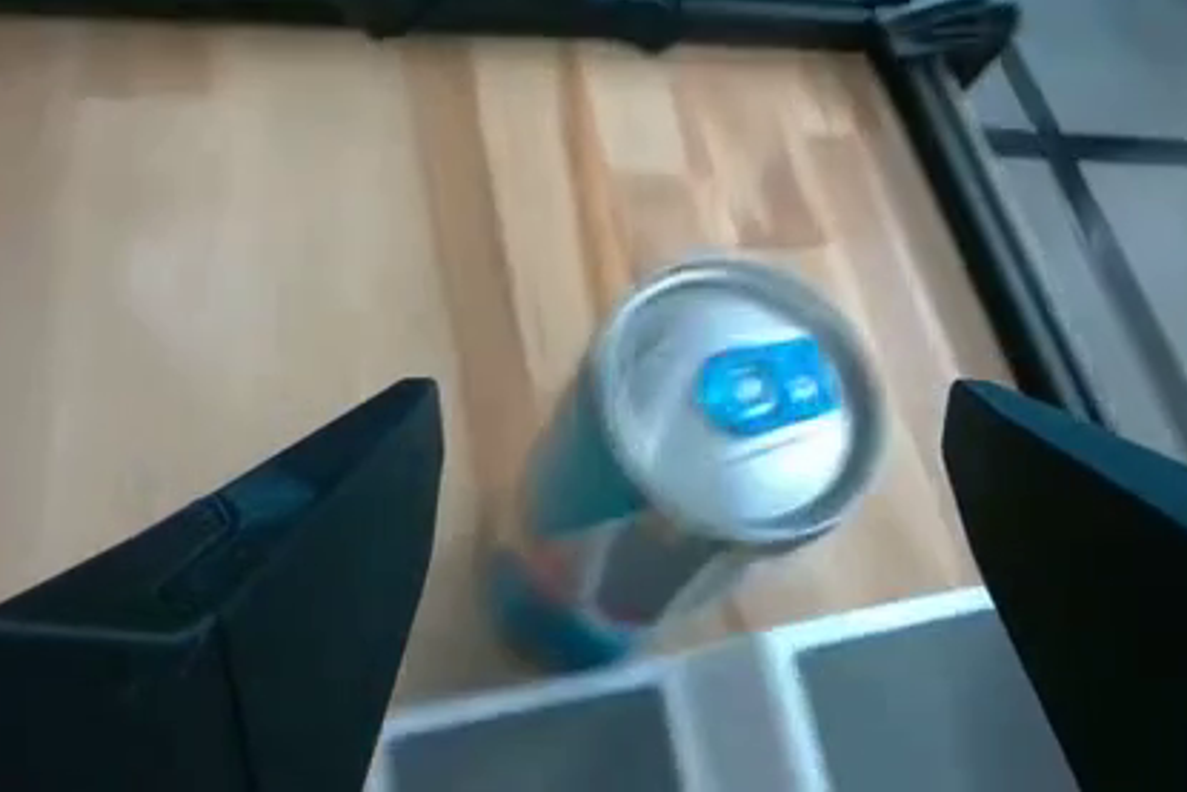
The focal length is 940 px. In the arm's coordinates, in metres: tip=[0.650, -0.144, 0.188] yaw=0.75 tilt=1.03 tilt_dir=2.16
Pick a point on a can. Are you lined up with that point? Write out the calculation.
Can: at (707, 450)
Going straight down, the gripper lands at: (524, 697)
Error right in the image ≈ 0.013 m
Error up in the image ≈ 0.018 m
Image right, in the arm's axes = (cos(yaw), sin(yaw)) = (cos(0.75), sin(0.75)) = (0.732, 0.682)
Image up, in the arm's axes = (-sin(yaw), cos(yaw)) = (-0.682, 0.732)
Move = error right × image right + error up × image up = 0.013 × (0.732, 0.682) + 0.018 × (-0.682, 0.732) = (-0.003, 0.022) m
Goal = tip + move = (0.650, -0.144) + (-0.003, 0.022) = (0.647, -0.122) m
Length of the move = √((-0.003)² + 0.022²) = 0.022 m
Lined up (within 0.02 m)? 0.022 ≥ 0.02, so no
